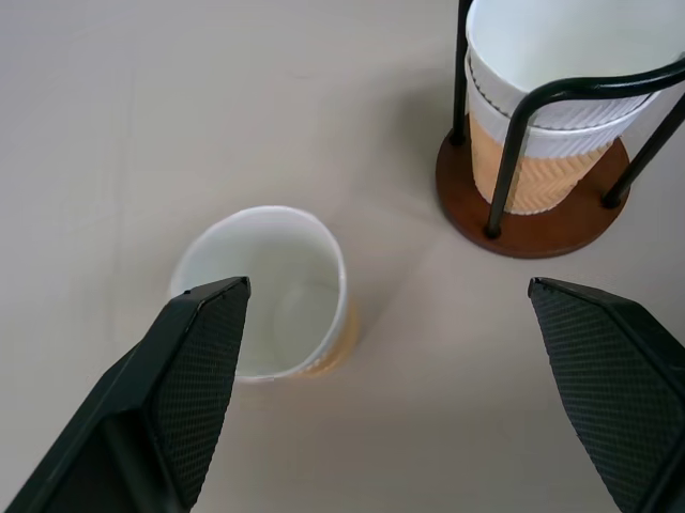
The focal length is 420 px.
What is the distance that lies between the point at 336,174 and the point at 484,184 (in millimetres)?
96

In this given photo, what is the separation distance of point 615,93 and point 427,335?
14.7 centimetres

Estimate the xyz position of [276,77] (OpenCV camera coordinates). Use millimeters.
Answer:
(-50, -137, 317)

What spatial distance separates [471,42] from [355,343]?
0.160 m

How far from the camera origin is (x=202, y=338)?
7.4cm

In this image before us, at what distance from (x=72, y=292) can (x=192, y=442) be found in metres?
0.279

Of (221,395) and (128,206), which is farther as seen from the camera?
(128,206)

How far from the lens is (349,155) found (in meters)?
0.282

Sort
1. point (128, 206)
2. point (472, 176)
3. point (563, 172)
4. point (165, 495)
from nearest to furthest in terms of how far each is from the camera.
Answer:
point (165, 495), point (563, 172), point (472, 176), point (128, 206)

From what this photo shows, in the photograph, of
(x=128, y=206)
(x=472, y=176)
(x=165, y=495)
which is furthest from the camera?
(x=128, y=206)

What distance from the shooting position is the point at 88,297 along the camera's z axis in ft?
0.952

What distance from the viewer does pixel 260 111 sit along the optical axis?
310 millimetres

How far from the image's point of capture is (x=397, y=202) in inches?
10.43

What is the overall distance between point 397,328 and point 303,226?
0.301ft

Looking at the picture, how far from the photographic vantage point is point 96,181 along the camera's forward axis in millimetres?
323

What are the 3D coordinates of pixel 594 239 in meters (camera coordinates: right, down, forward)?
(0.139, -0.011, 0.232)

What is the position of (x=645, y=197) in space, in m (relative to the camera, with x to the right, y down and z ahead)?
(0.170, -0.035, 0.234)

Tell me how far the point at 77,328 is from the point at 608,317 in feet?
1.021

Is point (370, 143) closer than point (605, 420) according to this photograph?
No

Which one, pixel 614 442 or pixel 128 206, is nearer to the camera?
pixel 614 442

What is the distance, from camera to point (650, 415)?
64 millimetres

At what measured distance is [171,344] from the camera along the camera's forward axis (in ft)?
0.218

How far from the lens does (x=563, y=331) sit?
9.0 centimetres
